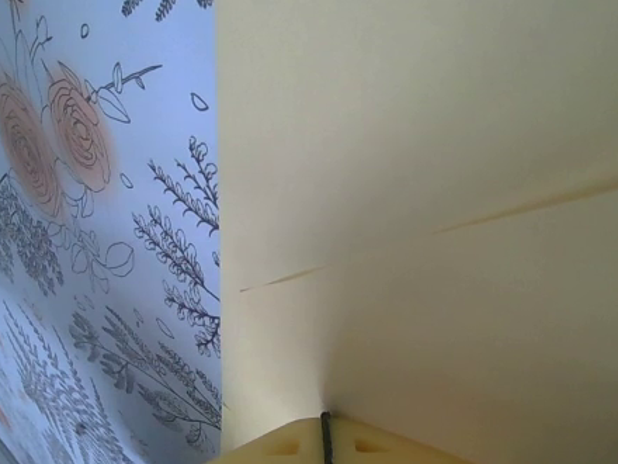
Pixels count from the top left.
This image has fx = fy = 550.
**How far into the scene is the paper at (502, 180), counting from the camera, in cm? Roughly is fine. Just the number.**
5

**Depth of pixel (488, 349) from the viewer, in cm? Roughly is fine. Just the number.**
6

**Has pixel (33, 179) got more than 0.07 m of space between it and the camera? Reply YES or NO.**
YES.

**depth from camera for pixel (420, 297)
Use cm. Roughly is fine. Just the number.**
7

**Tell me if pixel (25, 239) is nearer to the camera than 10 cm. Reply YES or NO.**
NO.

